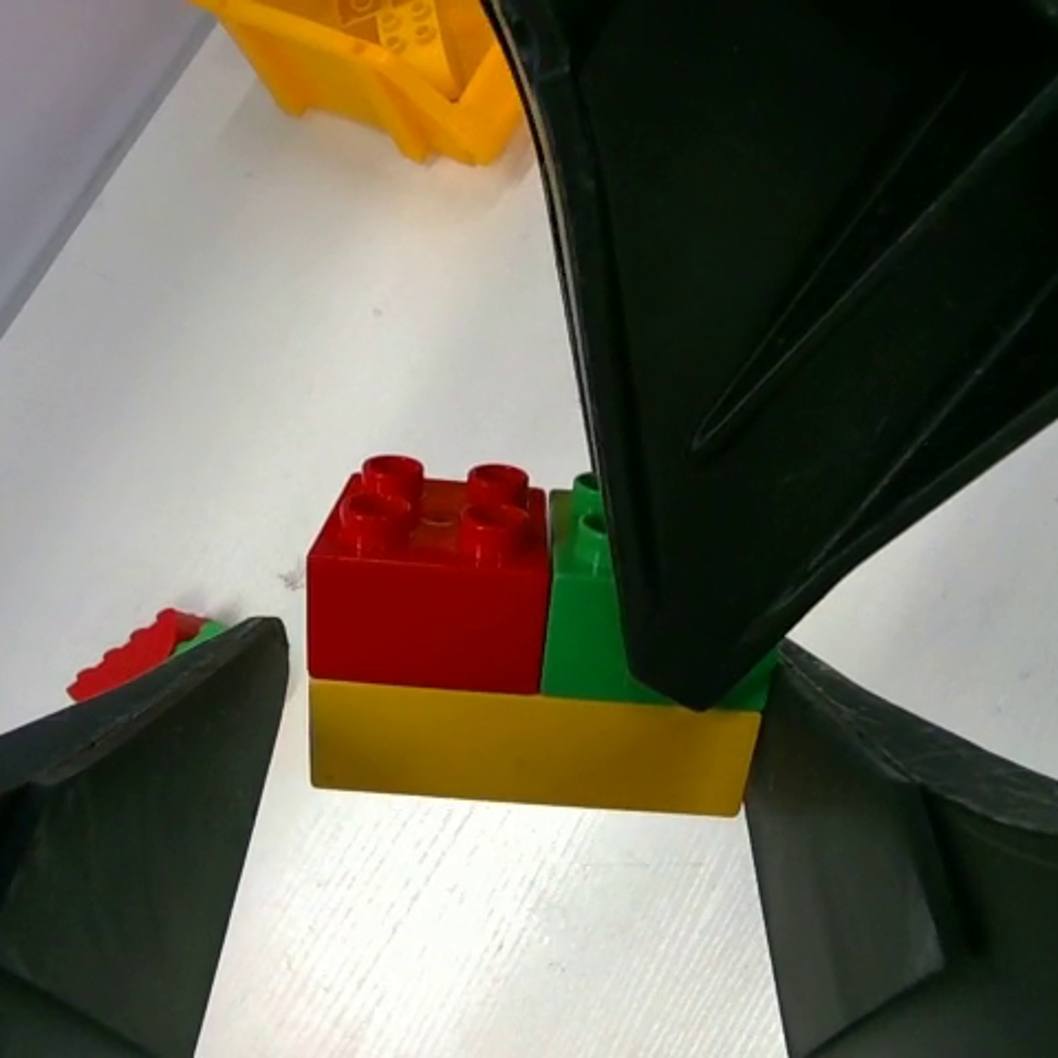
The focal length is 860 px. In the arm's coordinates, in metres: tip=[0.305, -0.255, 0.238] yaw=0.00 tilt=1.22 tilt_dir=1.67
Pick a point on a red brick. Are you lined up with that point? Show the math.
Red brick: at (430, 583)
Spot straight below the gripper: (496, 640)
Error right in the picture ~ 0.003 m
Error up in the picture ~ -0.001 m
Picture right, in the arm's axes = (cos(yaw), sin(yaw)) = (cos(0.00), sin(0.00)) = (1.000, 0.000)
Picture up, in the arm's axes = (-sin(yaw), cos(yaw)) = (0.000, 1.000)
Move = error right * picture right + error up * picture up = 0.003 * (1.000, 0.000) + (-0.001) * (0.000, 1.000) = (0.003, -0.001) m
Goal = tip + move = (0.305, -0.255) + (0.003, -0.001) = (0.308, -0.256) m
Length of the move = sqrt(0.003**2 + (-0.001)**2) = 0.003 m
Lined up (within 0.02 m)? 0.003 < 0.02, so yes
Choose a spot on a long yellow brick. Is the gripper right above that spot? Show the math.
Long yellow brick: at (527, 752)
Spot straight below the gripper: (496, 640)
Error right in the picture ~ 0.011 m
Error up in the picture ~ -0.021 m
Picture right, in the arm's axes = (cos(yaw), sin(yaw)) = (cos(0.00), sin(0.00)) = (1.000, 0.000)
Picture up, in the arm's axes = (-sin(yaw), cos(yaw)) = (0.000, 1.000)
Move = error right * picture right + error up * picture up = 0.011 * (1.000, 0.000) + (-0.021) * (0.000, 1.000) = (0.011, -0.021) m
Goal = tip + move = (0.305, -0.255) + (0.011, -0.021) = (0.316, -0.276) m
Length of the move = sqrt(0.011**2 + (-0.021)**2) = 0.024 m
Lined up (within 0.02 m)? 0.024 >= 0.02, so no
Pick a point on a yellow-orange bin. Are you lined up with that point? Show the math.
Yellow-orange bin: at (373, 54)
Spot straight below the gripper: (496, 640)
Error right in the picture ~ -0.101 m
Error up in the picture ~ 0.299 m
Picture right, in the arm's axes = (cos(yaw), sin(yaw)) = (cos(0.00), sin(0.00)) = (1.000, 0.000)
Picture up, in the arm's axes = (-sin(yaw), cos(yaw)) = (0.000, 1.000)
Move = error right * picture right + error up * picture up = -0.101 * (1.000, 0.000) + 0.299 * (0.000, 1.000) = (-0.101, 0.299) m
Goal = tip + move = (0.305, -0.255) + (-0.101, 0.299) = (0.204, 0.044) m
Length of the move = sqrt((-0.101)**2 + 0.299**2) = 0.316 m
Lined up (within 0.02 m)? 0.316 >= 0.02, so no
